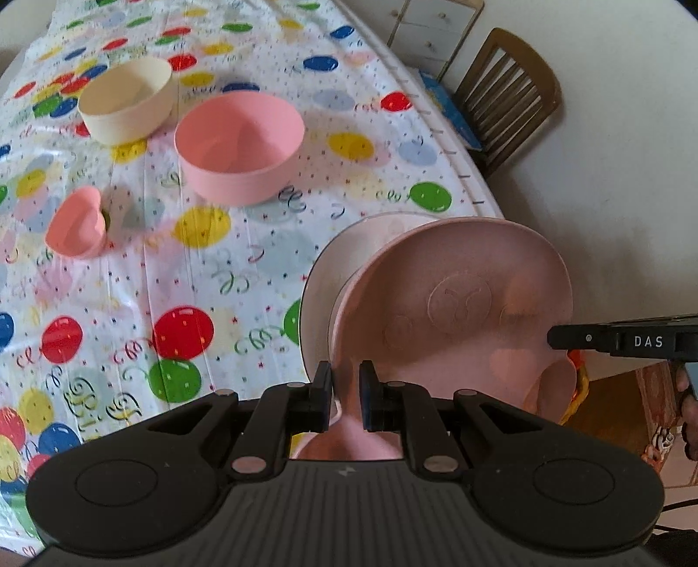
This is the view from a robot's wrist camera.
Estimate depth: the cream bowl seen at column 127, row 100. approximately 282 millimetres
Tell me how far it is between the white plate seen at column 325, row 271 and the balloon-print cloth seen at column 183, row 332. approximately 119 millimetres
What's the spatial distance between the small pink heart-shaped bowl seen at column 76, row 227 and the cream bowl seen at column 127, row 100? approximately 180 millimetres
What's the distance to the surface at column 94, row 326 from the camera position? approximately 208 millimetres
